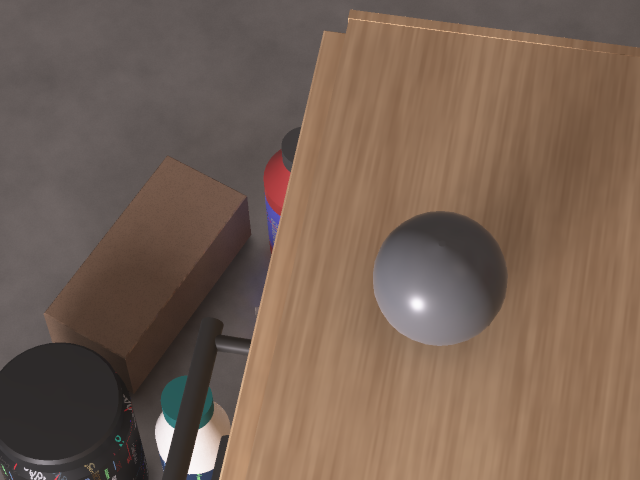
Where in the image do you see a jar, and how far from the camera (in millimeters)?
(67, 418), 1094 millimeters

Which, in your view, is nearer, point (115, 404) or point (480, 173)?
point (480, 173)

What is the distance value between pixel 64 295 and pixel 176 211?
9.5 centimetres

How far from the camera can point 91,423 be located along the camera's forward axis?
1.092m

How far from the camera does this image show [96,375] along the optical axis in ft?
3.636

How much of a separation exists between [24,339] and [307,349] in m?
0.496

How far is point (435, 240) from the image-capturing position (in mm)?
766

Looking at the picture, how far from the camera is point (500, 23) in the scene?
138.9 cm

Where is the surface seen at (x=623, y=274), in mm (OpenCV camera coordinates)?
(133, 15, 820)

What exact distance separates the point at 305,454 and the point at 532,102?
0.206 metres

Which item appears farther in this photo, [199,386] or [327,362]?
[199,386]

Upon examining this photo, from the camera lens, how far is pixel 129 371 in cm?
121.1

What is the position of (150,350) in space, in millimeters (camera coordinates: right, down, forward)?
(-111, 72, 1228)

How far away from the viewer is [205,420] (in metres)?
1.082

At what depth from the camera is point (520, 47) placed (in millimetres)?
886

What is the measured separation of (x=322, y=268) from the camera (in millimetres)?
826

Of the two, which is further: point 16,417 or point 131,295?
point 131,295

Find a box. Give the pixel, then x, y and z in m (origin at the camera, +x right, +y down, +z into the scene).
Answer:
(151, 270), at (-0.110, 0.020, 1.227)

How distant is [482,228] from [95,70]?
651 millimetres
